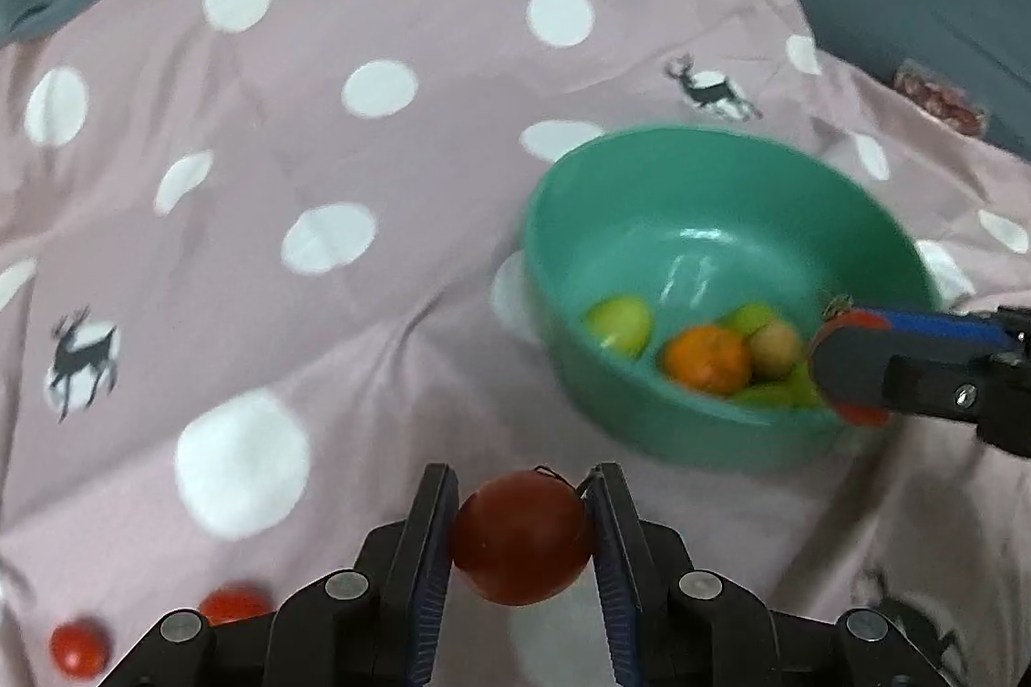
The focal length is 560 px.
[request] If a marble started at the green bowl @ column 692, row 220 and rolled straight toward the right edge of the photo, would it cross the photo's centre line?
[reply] No
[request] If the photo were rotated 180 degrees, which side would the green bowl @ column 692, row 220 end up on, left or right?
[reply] Left
